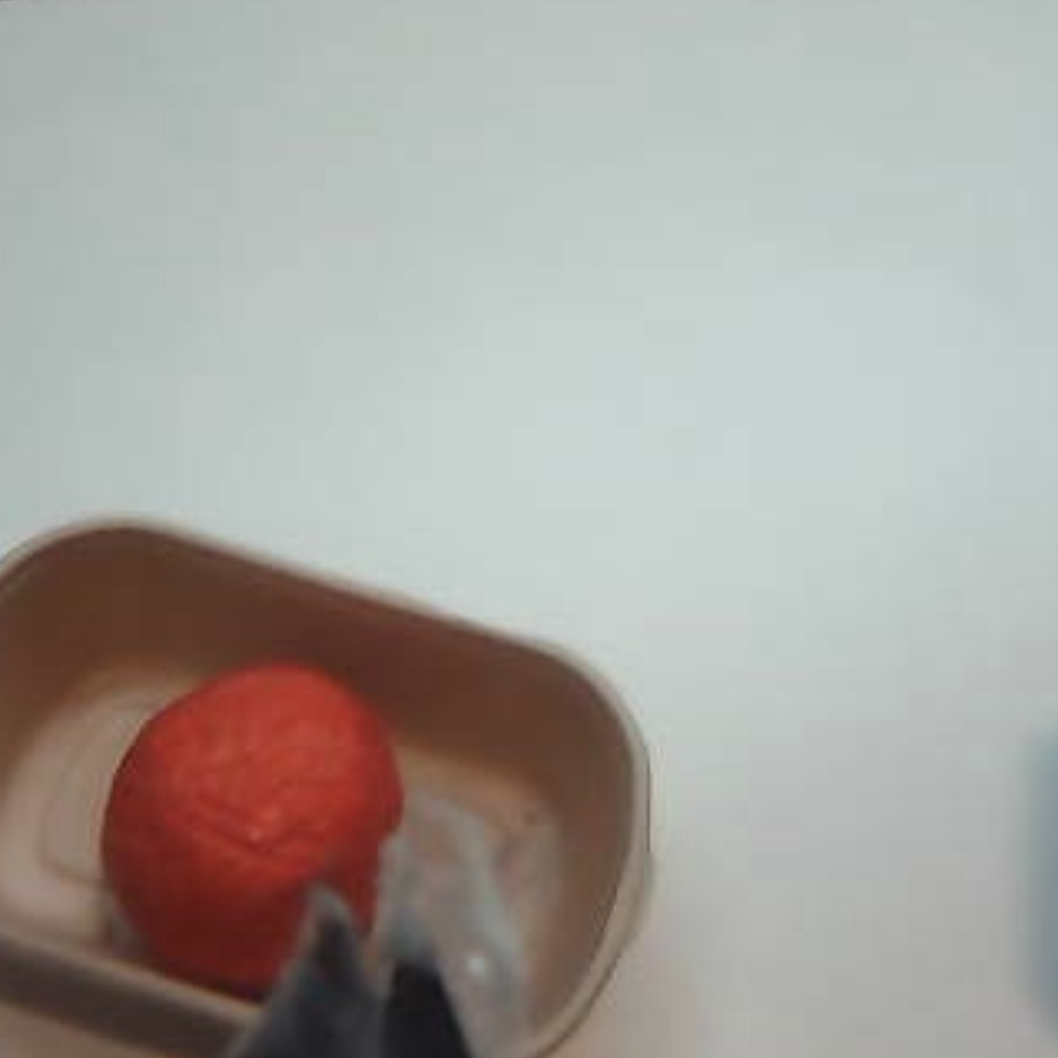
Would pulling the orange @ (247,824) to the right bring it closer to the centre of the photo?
yes
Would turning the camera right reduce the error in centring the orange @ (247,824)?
no
